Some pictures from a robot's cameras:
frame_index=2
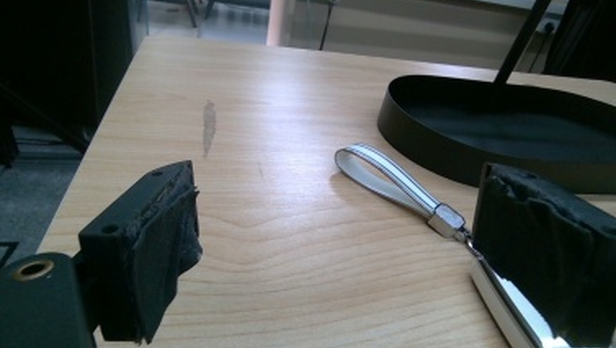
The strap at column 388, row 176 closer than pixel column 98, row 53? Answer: yep
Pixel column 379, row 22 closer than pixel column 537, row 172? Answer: nope
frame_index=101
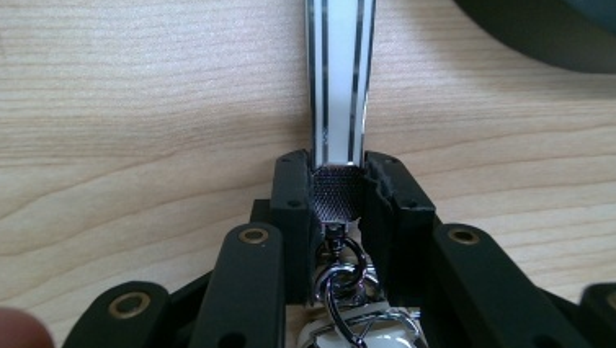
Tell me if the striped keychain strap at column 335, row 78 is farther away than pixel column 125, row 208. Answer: nope
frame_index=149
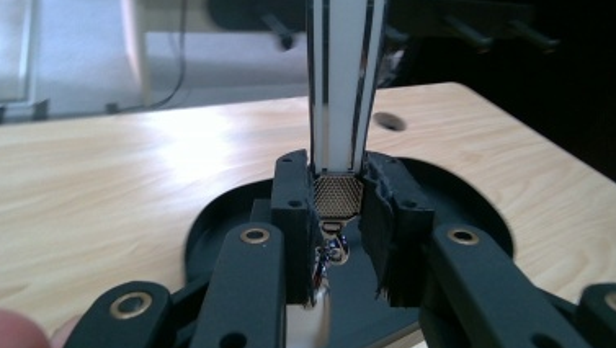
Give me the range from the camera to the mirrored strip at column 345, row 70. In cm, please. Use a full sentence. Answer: The mirrored strip at column 345, row 70 lies at roughly 8.6 centimeters from the camera.
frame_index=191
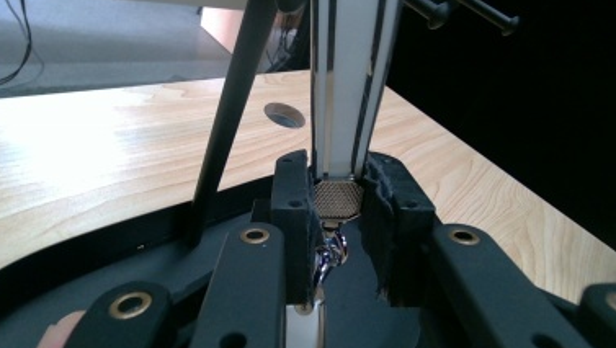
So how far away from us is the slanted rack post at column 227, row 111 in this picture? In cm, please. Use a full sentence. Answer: From where the picture was taken, the slanted rack post at column 227, row 111 is about 16.1 centimeters away.
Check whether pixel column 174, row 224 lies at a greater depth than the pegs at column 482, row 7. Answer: yep
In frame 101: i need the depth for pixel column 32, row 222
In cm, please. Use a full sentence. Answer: The camera sees pixel column 32, row 222 at a depth of 10.3 centimeters.
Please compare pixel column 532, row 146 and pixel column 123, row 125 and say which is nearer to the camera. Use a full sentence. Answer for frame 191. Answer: Looking at pixel column 532, row 146 and pixel column 123, row 125, what sits nearer the lens is pixel column 123, row 125.
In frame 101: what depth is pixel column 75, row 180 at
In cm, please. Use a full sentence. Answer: Seen from the camera, pixel column 75, row 180 lies at a depth of 10.3 centimeters.
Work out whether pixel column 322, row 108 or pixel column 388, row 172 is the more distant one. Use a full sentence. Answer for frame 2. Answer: Between pixel column 322, row 108 and pixel column 388, row 172, the object deeper in the scene is pixel column 322, row 108.
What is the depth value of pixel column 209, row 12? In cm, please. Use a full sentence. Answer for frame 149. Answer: Measured from the camera, pixel column 209, row 12 is 17.5 centimeters away.
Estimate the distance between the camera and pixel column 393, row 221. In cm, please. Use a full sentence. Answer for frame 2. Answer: Pixel column 393, row 221 has a depth from the camera of 21.1 centimeters.
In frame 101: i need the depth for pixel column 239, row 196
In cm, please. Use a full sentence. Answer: Pixel column 239, row 196 appears at a camera distance of 10.9 centimeters.
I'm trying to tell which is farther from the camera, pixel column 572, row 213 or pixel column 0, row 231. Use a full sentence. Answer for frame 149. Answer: Looking at pixel column 572, row 213 and pixel column 0, row 231, the one further back is pixel column 572, row 213.
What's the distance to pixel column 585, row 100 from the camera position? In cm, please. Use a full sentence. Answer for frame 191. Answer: Pixel column 585, row 100 has a depth from the camera of 92.2 centimeters.
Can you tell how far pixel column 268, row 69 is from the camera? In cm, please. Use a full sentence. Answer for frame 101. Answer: Judging by eye, pixel column 268, row 69 is 10.5 centimeters from the camera.
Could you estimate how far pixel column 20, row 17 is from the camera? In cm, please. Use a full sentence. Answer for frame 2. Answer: From where the picture was taken, pixel column 20, row 17 is about 103.0 centimeters away.
